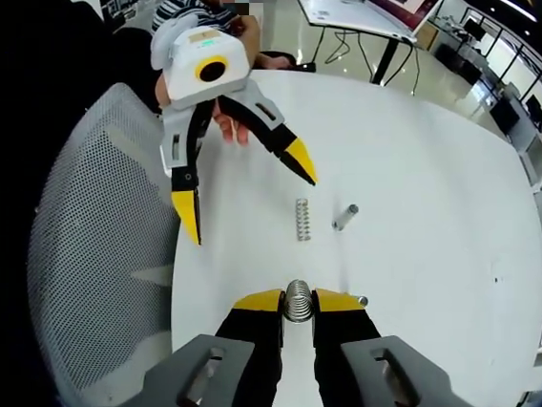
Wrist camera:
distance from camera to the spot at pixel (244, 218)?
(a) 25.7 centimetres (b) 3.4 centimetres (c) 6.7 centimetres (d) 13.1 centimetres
(a)
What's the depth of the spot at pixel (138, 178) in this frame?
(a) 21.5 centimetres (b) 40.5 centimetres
(a)
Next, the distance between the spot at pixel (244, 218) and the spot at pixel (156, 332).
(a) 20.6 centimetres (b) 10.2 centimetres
(a)
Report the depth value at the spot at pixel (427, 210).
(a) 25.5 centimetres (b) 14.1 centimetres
(a)
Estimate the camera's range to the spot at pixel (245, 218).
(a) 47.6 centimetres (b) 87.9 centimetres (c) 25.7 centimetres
(c)
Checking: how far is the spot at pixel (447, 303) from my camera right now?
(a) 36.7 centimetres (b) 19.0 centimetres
(b)
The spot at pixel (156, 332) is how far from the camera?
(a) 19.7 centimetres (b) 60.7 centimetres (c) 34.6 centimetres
(a)
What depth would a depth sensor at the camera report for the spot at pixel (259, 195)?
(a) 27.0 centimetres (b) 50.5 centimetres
(a)
